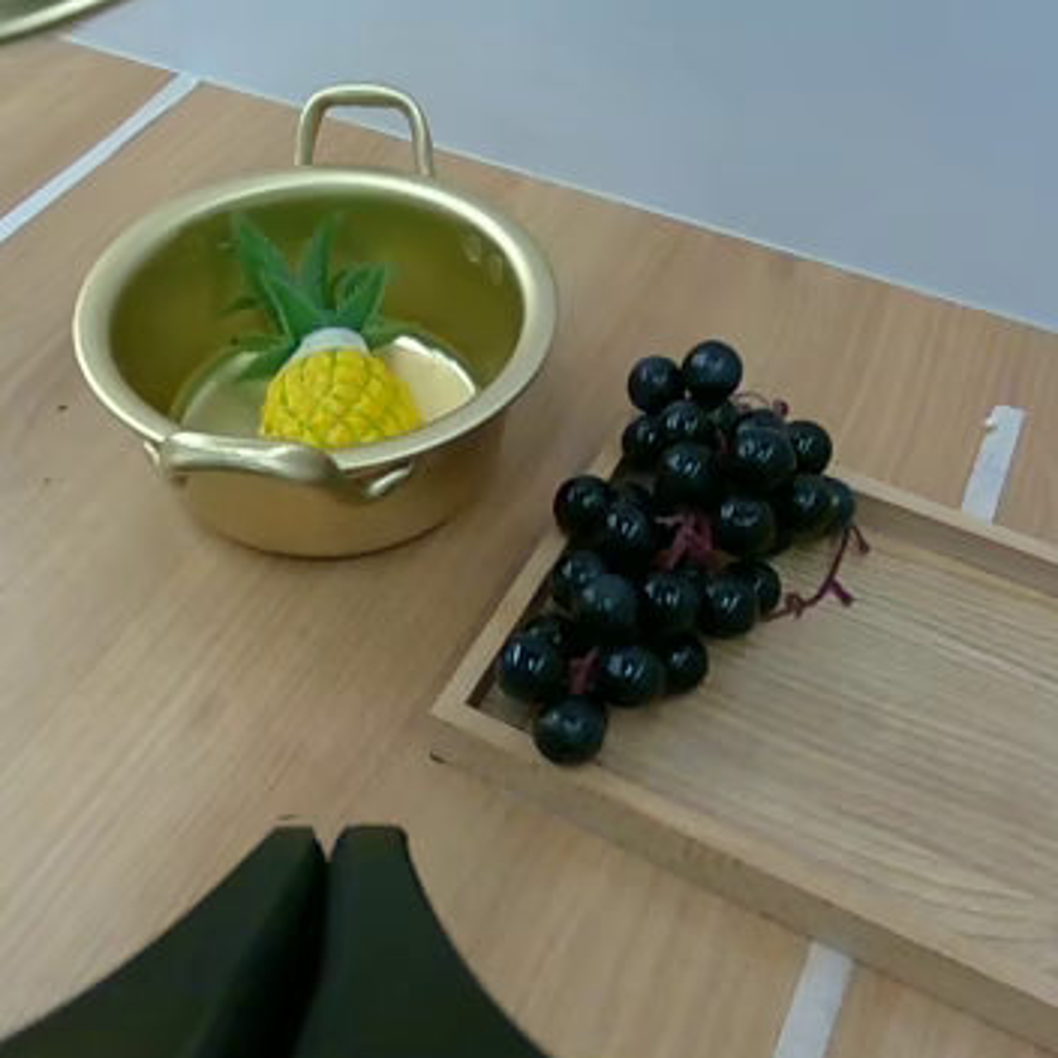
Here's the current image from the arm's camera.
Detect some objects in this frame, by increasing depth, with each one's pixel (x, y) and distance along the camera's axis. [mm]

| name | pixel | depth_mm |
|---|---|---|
| black grape bunch | [668, 557] | 376 |
| yellow toy pineapple | [329, 386] | 392 |
| gold metal pot | [154, 314] | 437 |

